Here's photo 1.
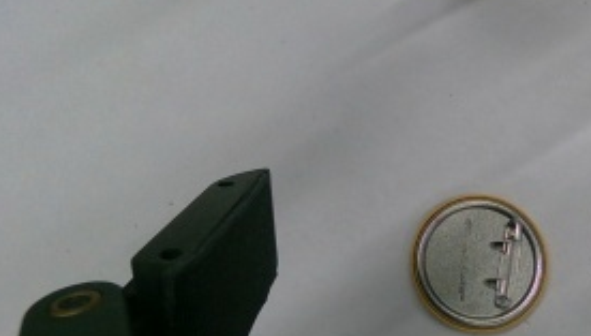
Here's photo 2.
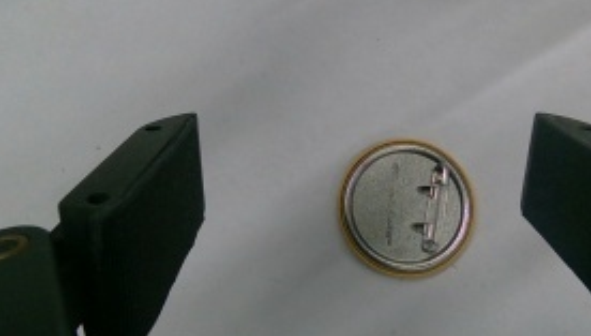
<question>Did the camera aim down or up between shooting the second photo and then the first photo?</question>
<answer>up</answer>
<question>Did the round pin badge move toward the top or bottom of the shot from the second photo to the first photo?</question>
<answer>bottom</answer>
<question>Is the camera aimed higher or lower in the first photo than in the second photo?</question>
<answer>higher</answer>
